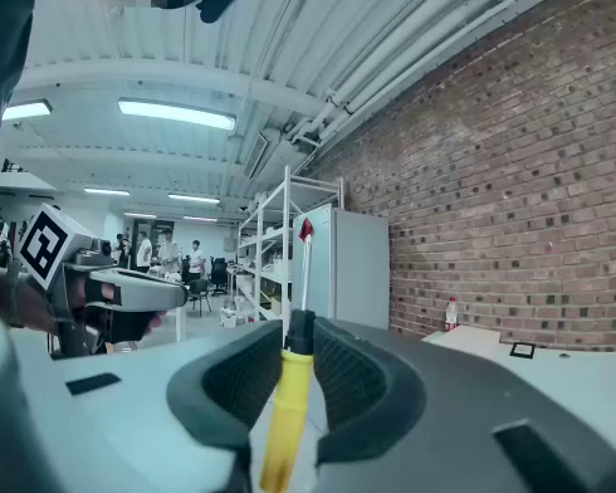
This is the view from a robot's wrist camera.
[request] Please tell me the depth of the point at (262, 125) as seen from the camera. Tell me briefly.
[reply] That's 2.23 m.
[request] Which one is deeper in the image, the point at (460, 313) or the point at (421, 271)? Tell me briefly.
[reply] The point at (421, 271) is more distant.
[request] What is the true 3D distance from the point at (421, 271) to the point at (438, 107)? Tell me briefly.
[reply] I get 1.16 m.
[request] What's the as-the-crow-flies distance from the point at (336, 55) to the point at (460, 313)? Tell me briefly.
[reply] roughly 2.21 m
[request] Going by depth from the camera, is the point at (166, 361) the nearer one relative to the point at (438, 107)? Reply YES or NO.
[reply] YES
